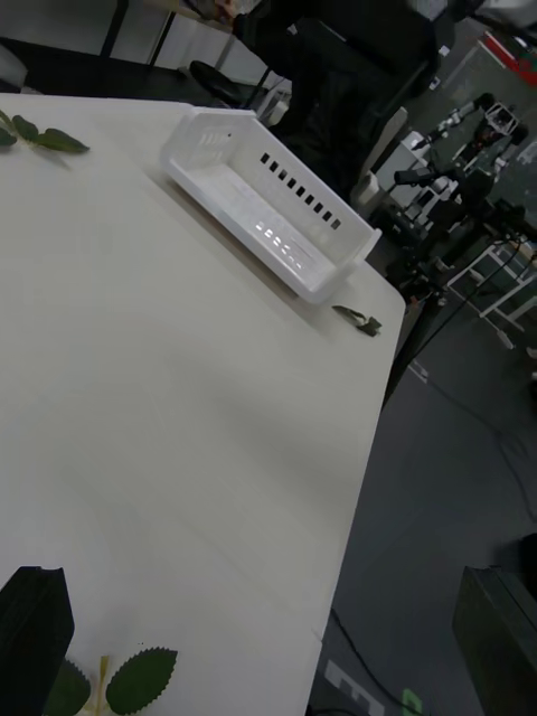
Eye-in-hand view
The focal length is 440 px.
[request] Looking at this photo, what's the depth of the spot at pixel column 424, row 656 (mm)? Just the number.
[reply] 1377
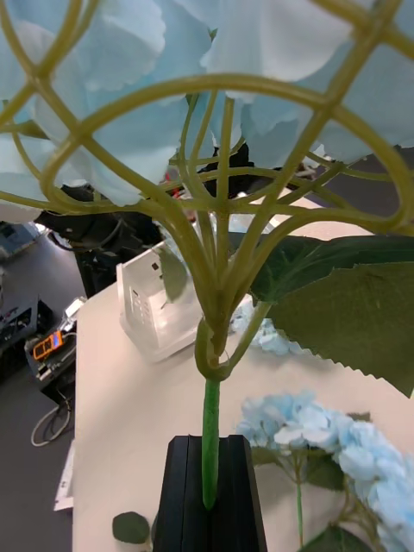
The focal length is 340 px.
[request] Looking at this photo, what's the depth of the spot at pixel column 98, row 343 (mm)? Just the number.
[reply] 859
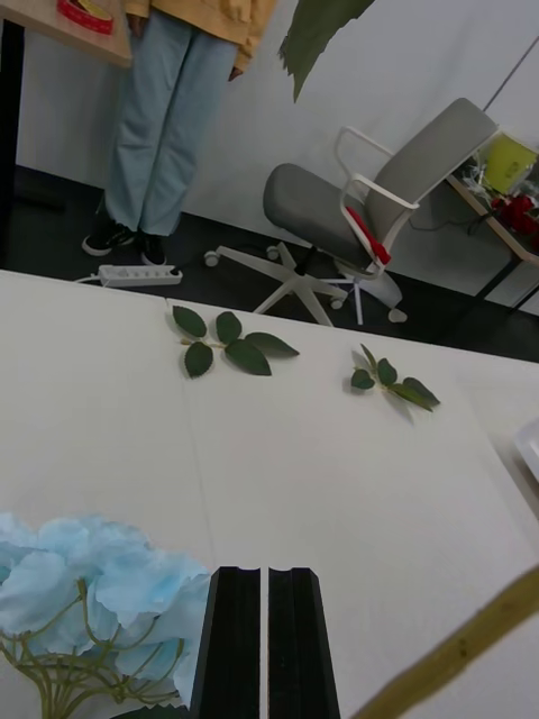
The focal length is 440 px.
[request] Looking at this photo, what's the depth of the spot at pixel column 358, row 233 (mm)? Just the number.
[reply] 1511
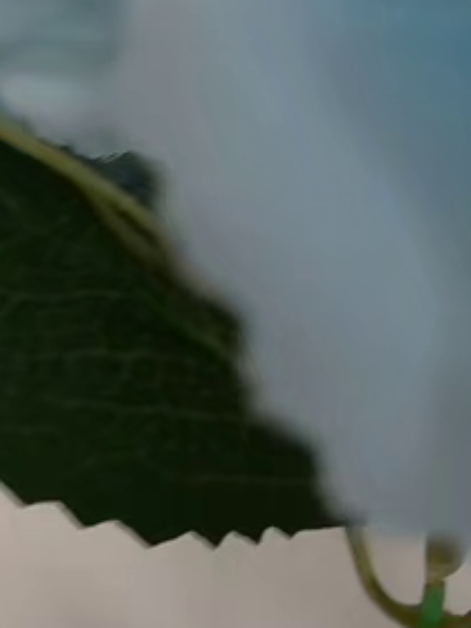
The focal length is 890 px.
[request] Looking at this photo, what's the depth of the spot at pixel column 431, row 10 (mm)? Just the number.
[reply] 121
